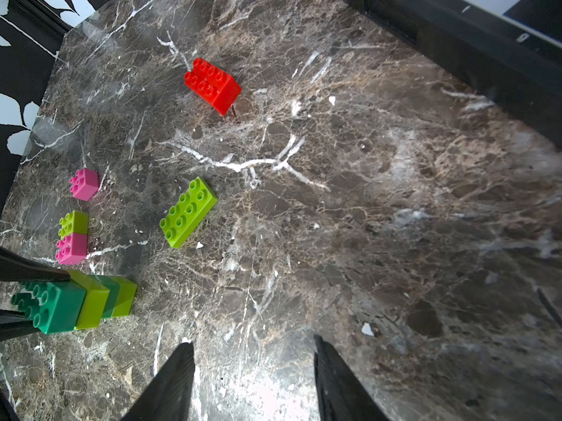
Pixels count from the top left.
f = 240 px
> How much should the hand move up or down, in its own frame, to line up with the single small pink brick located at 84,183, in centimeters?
The up/down move of the end effector in its own frame that lines it up with the single small pink brick located at 84,183 is 2.3 centimeters down.
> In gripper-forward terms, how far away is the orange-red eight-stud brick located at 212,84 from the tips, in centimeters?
Something like 20.9 centimeters.
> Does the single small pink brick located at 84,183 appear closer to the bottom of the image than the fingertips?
No.
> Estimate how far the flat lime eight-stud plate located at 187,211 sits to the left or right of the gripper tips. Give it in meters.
Roughly 0.064 meters to the left for the flat lime eight-stud plate located at 187,211.
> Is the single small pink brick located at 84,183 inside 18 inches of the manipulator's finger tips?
yes
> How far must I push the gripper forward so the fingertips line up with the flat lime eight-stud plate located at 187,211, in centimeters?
The flat lime eight-stud plate located at 187,211 is 14.3 centimeters ahead.
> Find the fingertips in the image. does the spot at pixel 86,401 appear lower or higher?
The spot at pixel 86,401 is lower in the image.
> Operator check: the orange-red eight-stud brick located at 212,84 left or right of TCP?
My answer: left.
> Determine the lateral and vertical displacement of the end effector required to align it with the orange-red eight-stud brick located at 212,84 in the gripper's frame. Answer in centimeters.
Aligning the claw with the orange-red eight-stud brick located at 212,84 in the end effector's frame takes 4.3 centimeters to the left and 9.3 centimeters up.
